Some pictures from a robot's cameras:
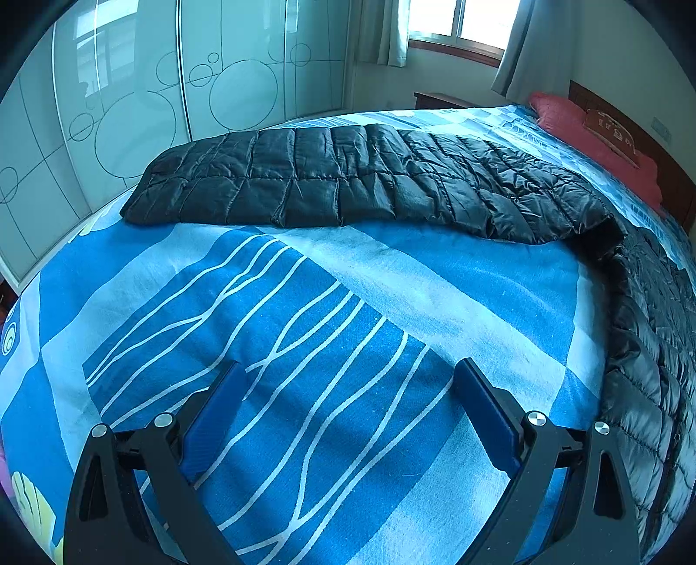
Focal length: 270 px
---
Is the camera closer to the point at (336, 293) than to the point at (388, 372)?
no
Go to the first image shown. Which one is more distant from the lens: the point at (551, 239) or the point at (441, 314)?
the point at (551, 239)
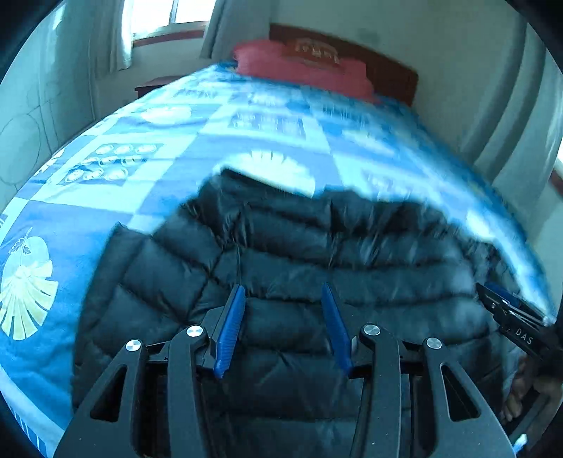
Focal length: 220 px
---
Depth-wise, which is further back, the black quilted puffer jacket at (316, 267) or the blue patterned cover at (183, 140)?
the blue patterned cover
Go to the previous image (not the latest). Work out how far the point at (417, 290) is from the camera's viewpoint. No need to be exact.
roughly 13cm
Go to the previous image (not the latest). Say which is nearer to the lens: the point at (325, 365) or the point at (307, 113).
the point at (325, 365)
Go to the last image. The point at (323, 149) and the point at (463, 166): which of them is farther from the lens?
the point at (463, 166)
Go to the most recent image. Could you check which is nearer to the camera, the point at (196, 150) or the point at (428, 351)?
the point at (428, 351)
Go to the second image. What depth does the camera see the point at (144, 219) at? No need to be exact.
roughly 19cm
